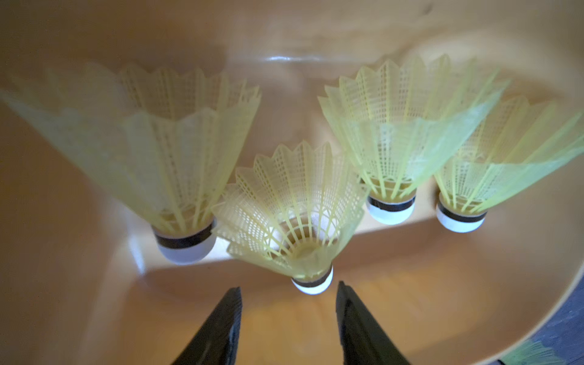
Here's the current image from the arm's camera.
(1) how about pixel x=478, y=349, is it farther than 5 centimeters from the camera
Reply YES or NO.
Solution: YES
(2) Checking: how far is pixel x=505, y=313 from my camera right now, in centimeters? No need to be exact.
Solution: around 12 centimeters
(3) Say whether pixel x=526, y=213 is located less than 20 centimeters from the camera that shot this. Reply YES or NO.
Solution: YES
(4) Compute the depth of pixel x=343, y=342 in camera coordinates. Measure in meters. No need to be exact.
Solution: around 0.09 meters
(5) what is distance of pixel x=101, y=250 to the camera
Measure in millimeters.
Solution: around 94 millimeters
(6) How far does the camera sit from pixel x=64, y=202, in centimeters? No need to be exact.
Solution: around 8 centimeters
